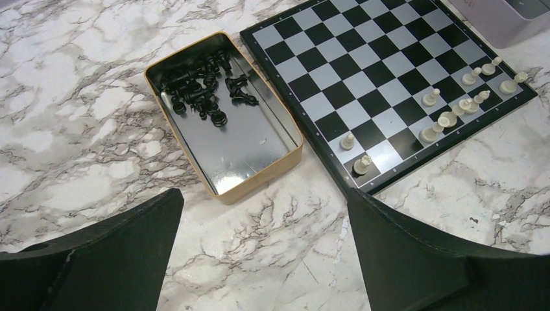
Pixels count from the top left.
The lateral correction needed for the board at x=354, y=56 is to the right.
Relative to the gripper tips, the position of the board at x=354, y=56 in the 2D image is higher.
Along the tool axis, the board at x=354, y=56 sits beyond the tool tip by 26.4cm.
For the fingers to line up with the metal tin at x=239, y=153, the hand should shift 3.8cm left.
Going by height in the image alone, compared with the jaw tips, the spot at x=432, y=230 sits lower.
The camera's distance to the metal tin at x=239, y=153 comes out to 34.8cm.
